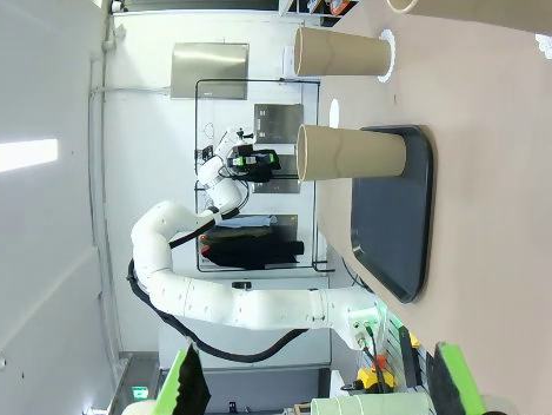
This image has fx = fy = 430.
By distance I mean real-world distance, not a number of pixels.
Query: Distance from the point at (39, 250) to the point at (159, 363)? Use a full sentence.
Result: The point at (39, 250) lies at a distance from the point at (159, 363) of about 2.43 meters.
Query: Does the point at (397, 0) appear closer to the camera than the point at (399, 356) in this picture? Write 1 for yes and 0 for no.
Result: 1
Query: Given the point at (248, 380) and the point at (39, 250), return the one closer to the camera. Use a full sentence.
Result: Comparing the point at (248, 380) and the point at (39, 250), the smaller distance from the camera belongs to the point at (39, 250).
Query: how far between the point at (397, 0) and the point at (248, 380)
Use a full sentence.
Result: The direct distance between the point at (397, 0) and the point at (248, 380) works out to 5.27 meters.
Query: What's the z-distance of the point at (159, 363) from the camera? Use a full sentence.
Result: The estimated depth of the point at (159, 363) from the camera is 4.64 meters.
